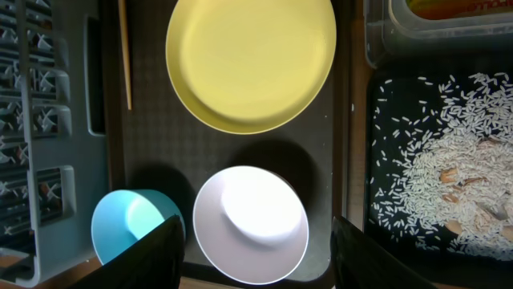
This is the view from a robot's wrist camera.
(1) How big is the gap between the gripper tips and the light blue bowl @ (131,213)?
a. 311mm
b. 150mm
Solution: a. 311mm
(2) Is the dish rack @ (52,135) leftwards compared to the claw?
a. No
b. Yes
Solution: b. Yes
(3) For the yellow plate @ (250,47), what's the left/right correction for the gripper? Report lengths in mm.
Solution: 6mm left
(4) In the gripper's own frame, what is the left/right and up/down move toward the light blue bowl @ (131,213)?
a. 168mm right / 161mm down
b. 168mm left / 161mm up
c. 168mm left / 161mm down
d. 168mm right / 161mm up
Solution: c. 168mm left / 161mm down
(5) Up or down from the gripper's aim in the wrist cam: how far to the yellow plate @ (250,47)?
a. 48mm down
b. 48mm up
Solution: b. 48mm up
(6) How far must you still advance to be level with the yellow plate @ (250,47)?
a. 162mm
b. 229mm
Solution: b. 229mm
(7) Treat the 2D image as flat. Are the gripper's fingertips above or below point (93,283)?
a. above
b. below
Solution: a. above
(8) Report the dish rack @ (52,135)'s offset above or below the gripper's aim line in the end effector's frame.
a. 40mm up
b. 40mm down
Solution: b. 40mm down
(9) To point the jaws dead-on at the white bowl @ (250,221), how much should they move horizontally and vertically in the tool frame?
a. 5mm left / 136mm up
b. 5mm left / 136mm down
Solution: b. 5mm left / 136mm down
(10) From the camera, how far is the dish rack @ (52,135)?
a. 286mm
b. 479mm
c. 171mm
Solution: a. 286mm
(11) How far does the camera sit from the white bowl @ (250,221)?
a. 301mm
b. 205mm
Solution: a. 301mm
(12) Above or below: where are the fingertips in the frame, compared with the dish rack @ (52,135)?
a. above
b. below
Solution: b. below
